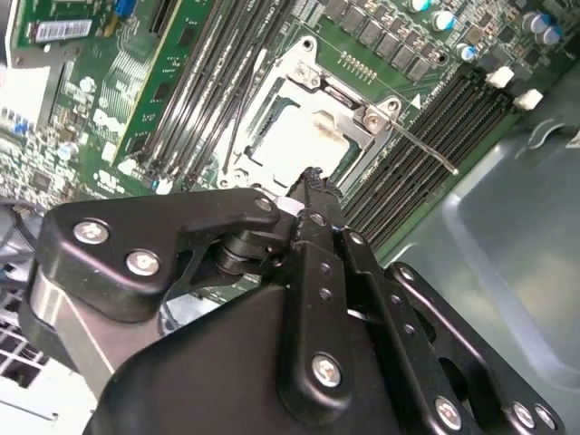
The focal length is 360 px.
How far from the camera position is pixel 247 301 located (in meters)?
0.078

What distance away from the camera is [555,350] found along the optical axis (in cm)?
12.2

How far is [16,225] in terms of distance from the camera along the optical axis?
9.67 inches

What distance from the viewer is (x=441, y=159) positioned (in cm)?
20.8

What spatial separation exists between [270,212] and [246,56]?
11.1 centimetres

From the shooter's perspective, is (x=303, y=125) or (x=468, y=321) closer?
(x=468, y=321)

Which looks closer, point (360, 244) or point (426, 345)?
point (426, 345)

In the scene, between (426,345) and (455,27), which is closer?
(426,345)

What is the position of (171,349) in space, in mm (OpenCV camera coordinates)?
(-19, 22, 59)

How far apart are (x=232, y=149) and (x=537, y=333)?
17.0cm

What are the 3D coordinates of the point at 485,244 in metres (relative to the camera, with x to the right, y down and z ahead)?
(0.099, 0.014, 0.179)

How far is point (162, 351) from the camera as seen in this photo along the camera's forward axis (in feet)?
0.192

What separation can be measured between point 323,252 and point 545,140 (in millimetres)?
152

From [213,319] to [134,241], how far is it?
23 millimetres

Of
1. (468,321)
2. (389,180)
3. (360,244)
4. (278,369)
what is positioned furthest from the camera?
(389,180)

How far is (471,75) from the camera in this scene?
175 mm

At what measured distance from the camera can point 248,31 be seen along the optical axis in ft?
0.590

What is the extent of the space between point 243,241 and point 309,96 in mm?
112

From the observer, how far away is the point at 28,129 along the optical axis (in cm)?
21.5

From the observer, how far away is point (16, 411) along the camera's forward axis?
0.226 metres

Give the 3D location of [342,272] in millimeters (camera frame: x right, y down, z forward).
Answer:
(14, 15, 96)

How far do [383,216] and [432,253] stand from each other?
0.038 metres

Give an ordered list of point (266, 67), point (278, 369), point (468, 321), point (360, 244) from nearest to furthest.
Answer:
point (278, 369) < point (360, 244) < point (468, 321) < point (266, 67)
